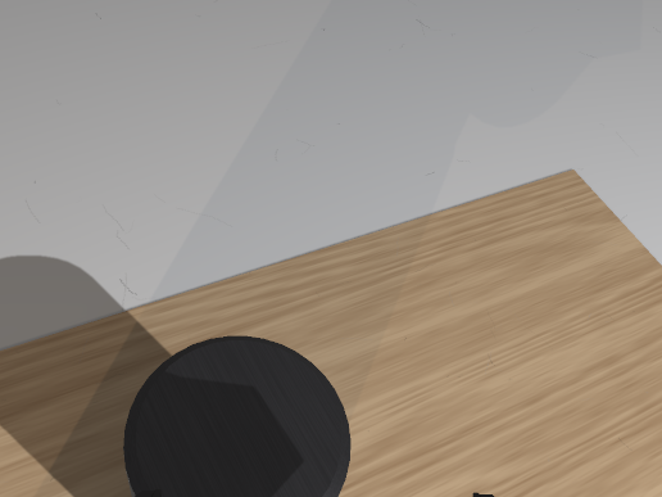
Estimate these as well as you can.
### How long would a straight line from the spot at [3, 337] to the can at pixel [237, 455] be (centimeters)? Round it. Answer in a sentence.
The direct distance between the spot at [3, 337] and the can at pixel [237, 455] works out to 19cm.

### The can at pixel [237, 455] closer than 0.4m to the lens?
yes

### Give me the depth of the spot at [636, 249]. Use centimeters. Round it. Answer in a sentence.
From where the picture was taken, the spot at [636, 249] is about 44cm away.

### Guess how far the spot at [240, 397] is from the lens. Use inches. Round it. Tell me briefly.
The spot at [240, 397] appears at a camera distance of 8in.

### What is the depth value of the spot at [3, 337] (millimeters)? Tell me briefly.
The spot at [3, 337] is at a depth of 323mm.

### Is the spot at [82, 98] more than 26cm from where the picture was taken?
yes

